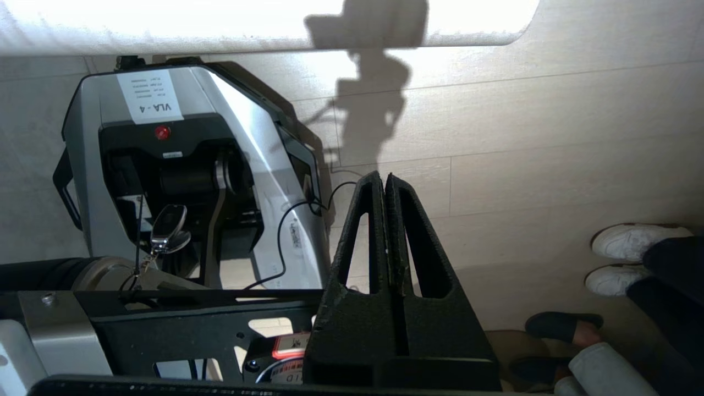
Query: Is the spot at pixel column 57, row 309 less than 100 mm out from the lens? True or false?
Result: False
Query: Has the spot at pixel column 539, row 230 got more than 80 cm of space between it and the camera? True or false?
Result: True
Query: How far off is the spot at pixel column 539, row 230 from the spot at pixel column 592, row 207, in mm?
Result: Roughly 172 mm
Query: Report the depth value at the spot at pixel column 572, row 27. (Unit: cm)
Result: Roughly 88.3 cm
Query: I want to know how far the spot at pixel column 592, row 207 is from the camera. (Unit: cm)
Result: Roughly 110.5 cm
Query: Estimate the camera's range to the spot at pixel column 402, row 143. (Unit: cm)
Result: Roughly 102.3 cm
